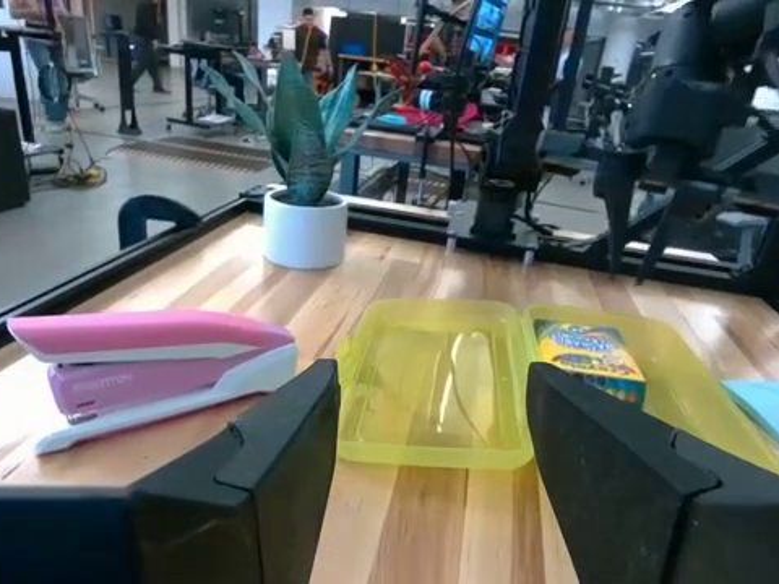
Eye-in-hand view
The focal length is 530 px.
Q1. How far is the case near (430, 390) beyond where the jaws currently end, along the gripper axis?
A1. 26.4 centimetres.

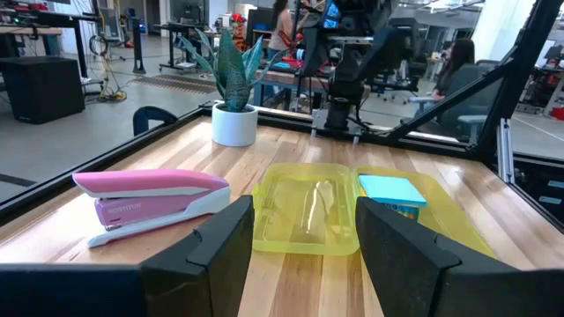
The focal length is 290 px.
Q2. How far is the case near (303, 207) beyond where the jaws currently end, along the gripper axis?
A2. 27.6 centimetres.

